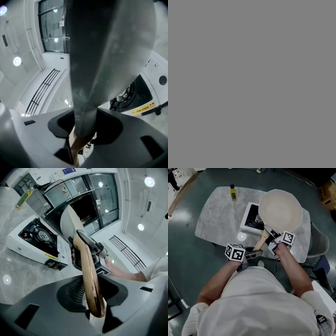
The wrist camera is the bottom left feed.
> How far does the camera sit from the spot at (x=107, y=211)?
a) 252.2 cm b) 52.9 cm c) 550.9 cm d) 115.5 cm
a) 252.2 cm
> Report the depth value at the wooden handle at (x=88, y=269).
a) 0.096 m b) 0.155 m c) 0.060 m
a) 0.096 m
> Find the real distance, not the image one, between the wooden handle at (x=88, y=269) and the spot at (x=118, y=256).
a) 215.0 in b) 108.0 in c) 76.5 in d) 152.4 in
d) 152.4 in
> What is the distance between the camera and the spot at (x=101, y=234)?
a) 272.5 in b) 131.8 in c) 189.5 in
b) 131.8 in
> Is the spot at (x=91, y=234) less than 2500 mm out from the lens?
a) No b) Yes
a) No
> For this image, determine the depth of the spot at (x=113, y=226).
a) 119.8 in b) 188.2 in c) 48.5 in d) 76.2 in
a) 119.8 in
